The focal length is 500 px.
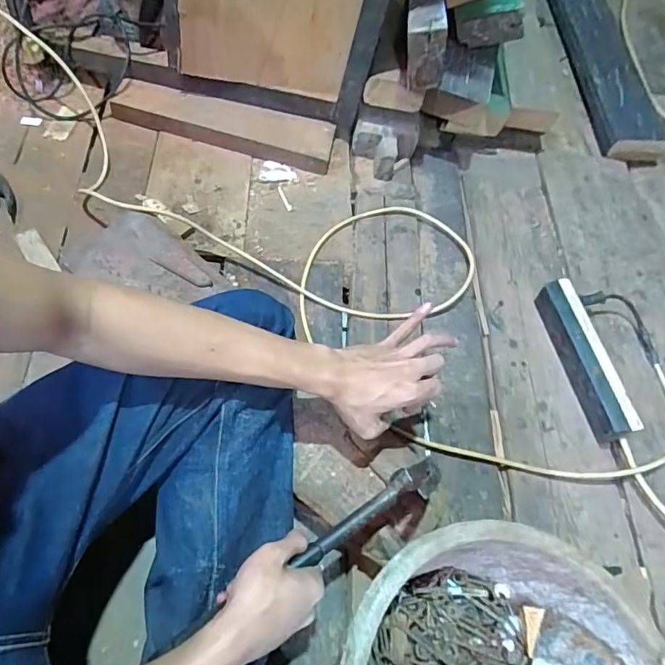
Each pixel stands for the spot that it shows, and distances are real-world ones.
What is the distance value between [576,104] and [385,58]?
0.50 metres

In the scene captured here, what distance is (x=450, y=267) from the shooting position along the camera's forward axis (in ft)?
2.79

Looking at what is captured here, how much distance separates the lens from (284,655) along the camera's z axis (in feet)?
1.80

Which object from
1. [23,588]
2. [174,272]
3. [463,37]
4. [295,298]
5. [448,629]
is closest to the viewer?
[23,588]

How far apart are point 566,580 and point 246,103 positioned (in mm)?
837

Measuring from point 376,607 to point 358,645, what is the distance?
3.0cm

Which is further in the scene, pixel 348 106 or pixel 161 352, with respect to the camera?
pixel 348 106

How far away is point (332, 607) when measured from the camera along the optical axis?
0.59 meters

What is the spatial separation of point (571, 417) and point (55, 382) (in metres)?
0.69

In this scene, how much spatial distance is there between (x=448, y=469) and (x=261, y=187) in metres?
0.55

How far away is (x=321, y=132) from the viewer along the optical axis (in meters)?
0.89

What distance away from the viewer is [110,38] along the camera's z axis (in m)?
0.83

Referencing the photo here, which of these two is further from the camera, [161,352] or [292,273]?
[292,273]

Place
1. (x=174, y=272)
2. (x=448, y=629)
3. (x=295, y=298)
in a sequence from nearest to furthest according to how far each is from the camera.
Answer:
(x=448, y=629), (x=174, y=272), (x=295, y=298)

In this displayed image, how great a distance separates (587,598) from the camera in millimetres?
482

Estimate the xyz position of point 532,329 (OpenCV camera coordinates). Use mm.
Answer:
(307, -5, 837)

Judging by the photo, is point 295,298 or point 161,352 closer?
point 161,352

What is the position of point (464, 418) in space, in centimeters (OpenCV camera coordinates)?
(18.1, 12.2, 73.9)

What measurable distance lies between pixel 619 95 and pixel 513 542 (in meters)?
0.99

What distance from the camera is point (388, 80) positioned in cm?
84.1

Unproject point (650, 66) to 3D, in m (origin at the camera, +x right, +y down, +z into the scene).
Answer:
(0.708, -0.607, 1.233)

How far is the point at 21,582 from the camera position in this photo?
0.38 meters

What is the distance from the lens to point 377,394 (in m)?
0.51
